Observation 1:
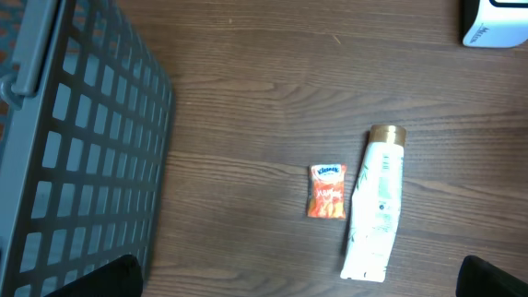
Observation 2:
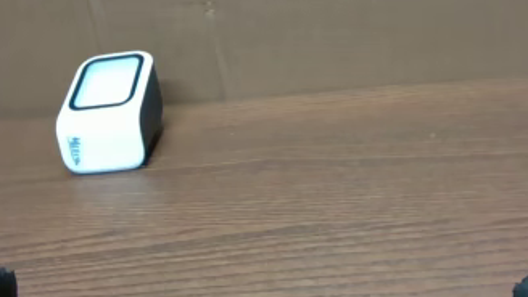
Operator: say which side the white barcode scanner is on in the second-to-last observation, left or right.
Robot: Right
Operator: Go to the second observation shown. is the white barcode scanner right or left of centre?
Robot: Left
